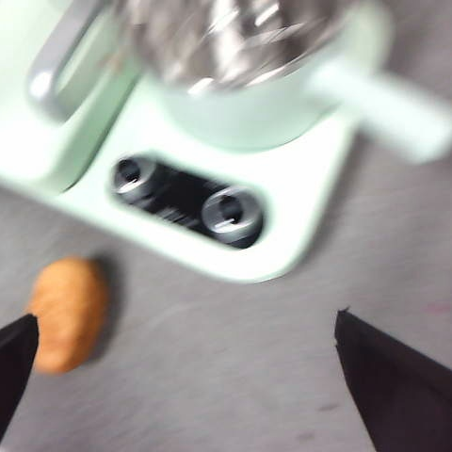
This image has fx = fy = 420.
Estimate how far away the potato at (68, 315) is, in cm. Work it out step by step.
Physical span ≈ 8.9 cm
Edge pixels: (68, 257), (68, 371)
Apparent span = 371 - 257 = 114 px
Depth = focal length · physical span / apparent span = 420 · 8.9 / 114 = 32.8 cm
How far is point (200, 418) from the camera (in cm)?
32.2
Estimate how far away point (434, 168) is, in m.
0.344
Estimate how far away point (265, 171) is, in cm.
31.8
